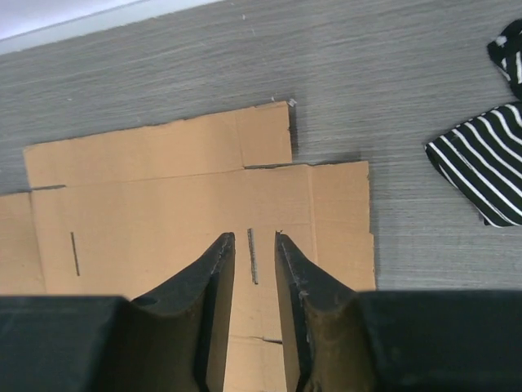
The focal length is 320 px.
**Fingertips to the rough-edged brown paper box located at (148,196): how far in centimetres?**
25.6 centimetres

